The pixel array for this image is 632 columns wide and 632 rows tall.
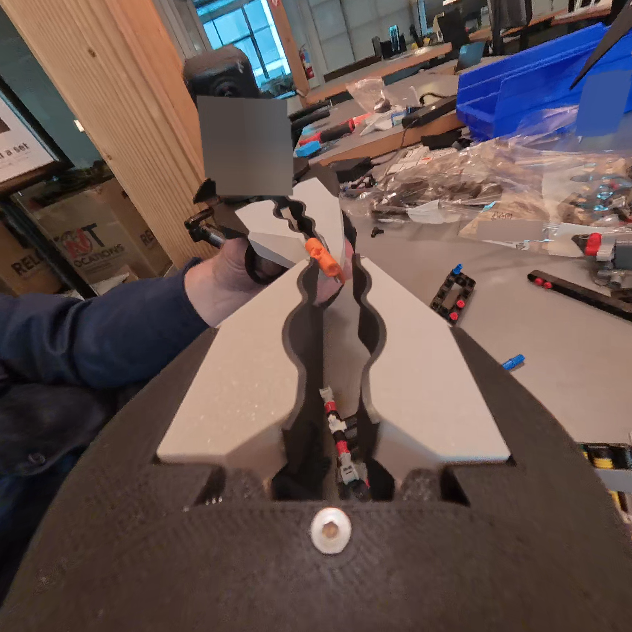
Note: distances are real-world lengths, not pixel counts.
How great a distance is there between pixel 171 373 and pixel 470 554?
0.221 ft

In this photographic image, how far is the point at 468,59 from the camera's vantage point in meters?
1.231

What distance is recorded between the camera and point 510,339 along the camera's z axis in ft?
0.790

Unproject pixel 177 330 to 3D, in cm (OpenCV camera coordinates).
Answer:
(-14.6, 1.2, 37.9)

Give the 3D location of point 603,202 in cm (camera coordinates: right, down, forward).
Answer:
(24.0, -9.5, 26.6)

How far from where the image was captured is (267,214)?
21.5 centimetres

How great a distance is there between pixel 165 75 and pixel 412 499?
0.793 m

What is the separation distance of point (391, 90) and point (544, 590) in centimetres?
169.7

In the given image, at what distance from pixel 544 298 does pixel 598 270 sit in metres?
0.046

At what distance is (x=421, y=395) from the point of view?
7.5cm

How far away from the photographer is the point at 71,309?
377 millimetres

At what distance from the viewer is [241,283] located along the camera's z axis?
1.076ft

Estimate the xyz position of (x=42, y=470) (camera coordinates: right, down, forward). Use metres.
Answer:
(-0.216, 0.121, 0.298)

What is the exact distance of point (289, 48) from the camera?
13.902ft

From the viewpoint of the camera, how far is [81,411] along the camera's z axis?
0.371 meters

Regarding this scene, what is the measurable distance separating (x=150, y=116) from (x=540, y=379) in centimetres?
72.3

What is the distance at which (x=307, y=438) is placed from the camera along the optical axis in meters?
0.219
